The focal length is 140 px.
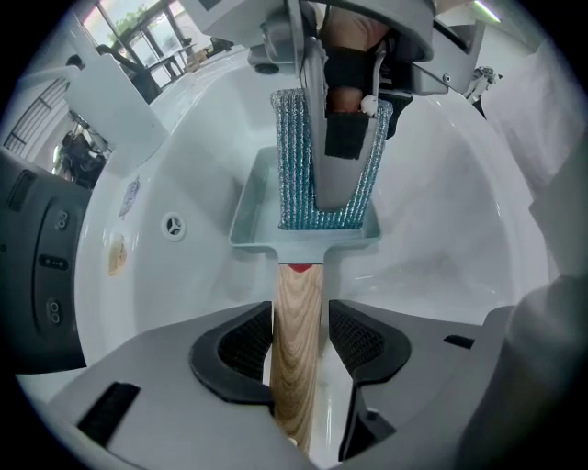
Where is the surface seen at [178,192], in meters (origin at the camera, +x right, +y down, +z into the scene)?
(-0.122, -0.043, 0.115)

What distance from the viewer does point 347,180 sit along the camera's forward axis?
0.264 feet

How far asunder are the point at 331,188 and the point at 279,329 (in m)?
0.099

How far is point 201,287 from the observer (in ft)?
0.406

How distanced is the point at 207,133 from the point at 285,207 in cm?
17.5

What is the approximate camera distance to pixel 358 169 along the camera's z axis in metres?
0.073

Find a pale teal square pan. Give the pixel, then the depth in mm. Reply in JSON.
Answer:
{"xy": [249, 210], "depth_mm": 181}

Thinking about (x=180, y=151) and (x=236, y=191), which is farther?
(x=236, y=191)

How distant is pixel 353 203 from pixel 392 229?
107 millimetres

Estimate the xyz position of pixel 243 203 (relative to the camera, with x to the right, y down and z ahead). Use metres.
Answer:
(-0.071, -0.041, 0.174)

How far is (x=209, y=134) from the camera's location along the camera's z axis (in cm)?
15.8

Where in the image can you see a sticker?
[118, 255]

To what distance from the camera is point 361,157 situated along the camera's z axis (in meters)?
0.067

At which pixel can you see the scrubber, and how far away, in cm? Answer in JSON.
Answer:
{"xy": [297, 157], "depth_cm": 9.0}

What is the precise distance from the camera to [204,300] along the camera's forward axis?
121mm

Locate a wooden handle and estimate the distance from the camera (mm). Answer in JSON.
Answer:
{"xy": [299, 353], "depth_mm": 70}

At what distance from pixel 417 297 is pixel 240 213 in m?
0.250

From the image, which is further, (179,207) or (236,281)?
(236,281)

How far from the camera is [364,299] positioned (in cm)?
14.8

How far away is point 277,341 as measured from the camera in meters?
0.077

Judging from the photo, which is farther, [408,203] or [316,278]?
[408,203]
